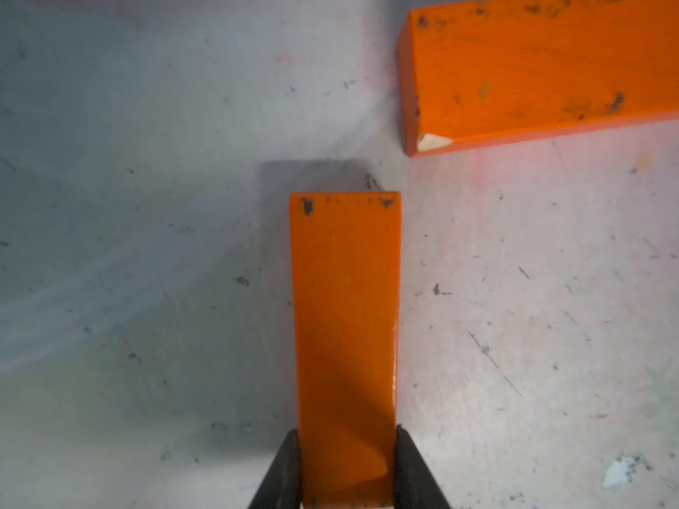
> Estimate the distance that separates the surface at column 138, row 205 and the surface at column 582, row 113. Tell me briefly.
About 12.2 cm apart.
> what is the distance from camera to the surface at column 630, row 374 minus the distance to the surface at column 582, row 113
Tell me briefly.
It's 2.1 cm deeper.
> Estimate how far from the lens the surface at column 517, row 417 is. Tell me briefly.
Looks like 9.4 cm.
> What's the distance to the surface at column 233, row 127 from the camera position? Tell me briefly.
Estimated at 8.2 cm.
> Roughly how far is the surface at column 288, row 451 from the surface at column 517, row 417 in the actual scene? Tell me briefly.
My estimate is 7.8 cm.
> Distance of the surface at column 315, row 157 from the lens? Tell me briefly.
Its depth is about 8.3 cm.
